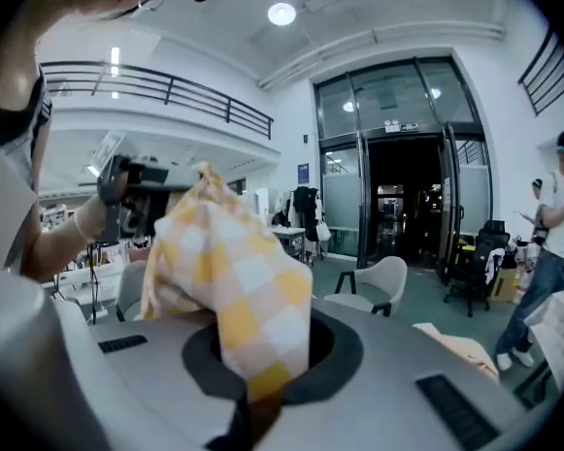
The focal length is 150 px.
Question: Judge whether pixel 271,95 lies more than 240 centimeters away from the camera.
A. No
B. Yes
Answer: B

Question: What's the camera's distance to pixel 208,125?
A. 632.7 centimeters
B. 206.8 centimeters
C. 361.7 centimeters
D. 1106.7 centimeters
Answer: B

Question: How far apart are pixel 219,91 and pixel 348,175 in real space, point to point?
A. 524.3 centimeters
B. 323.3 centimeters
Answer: B

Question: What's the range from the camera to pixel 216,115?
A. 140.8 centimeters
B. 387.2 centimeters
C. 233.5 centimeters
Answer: C

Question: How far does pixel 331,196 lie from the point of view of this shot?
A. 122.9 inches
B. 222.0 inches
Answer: A

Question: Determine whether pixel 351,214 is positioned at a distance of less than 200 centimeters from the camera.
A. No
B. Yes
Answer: A

